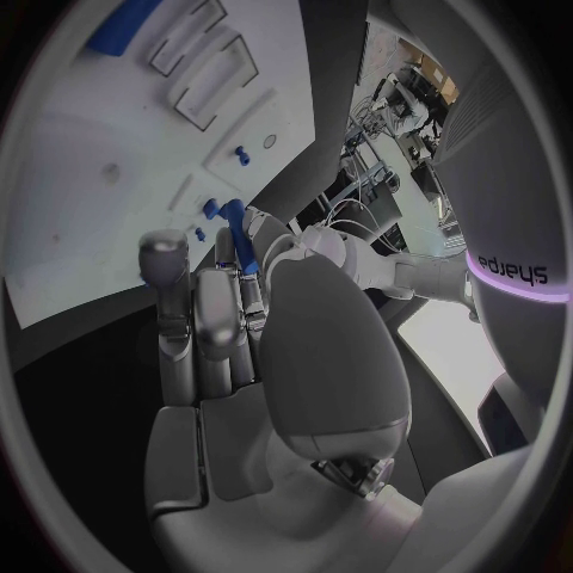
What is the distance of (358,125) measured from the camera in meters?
1.044

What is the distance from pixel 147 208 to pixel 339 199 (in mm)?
1401

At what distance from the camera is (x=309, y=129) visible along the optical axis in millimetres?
233

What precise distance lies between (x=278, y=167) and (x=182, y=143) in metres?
0.199

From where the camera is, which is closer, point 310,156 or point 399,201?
point 310,156

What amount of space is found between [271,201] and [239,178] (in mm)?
180

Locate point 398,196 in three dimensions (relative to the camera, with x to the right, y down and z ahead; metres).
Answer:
(2.161, -1.352, 2.375)

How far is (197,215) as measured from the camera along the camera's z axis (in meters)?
0.225

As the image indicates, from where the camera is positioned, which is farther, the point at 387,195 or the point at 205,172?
the point at 387,195

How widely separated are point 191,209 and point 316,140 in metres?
0.270

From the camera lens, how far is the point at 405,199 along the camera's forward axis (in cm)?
235.7

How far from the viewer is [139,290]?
0.835ft

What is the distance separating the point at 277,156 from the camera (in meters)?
0.246

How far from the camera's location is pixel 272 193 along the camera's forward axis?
0.370 m

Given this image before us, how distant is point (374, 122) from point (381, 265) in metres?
2.731

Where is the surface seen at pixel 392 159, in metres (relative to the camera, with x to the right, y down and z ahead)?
(2.008, -1.870, 2.194)

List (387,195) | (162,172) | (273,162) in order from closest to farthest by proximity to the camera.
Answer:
(162,172), (273,162), (387,195)

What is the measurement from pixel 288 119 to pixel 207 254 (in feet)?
1.029

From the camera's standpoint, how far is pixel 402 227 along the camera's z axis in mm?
2533

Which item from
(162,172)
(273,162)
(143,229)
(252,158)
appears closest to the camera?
(162,172)

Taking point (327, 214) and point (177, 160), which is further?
point (327, 214)

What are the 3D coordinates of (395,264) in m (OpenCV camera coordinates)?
(0.357, -0.055, 0.433)

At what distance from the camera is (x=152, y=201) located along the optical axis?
0.459ft
